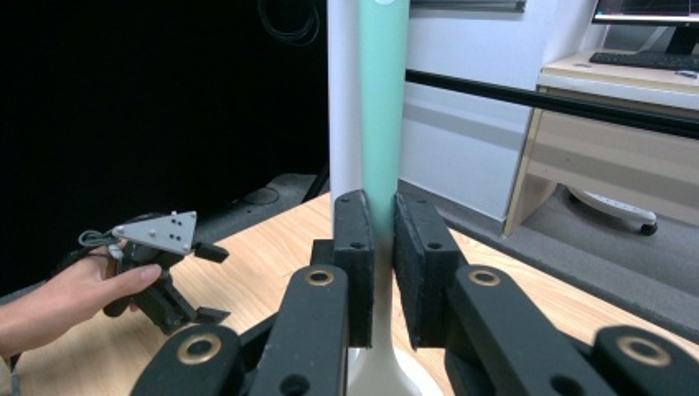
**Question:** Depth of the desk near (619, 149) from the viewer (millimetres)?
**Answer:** 1204mm

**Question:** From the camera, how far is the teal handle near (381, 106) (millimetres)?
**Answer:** 86mm

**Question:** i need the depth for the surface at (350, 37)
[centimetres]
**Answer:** 15.6cm

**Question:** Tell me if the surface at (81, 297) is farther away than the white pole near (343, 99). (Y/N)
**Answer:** Y

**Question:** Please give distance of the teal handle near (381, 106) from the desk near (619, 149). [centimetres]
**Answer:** 145.1cm

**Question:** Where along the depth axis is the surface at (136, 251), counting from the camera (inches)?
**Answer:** 14.3in

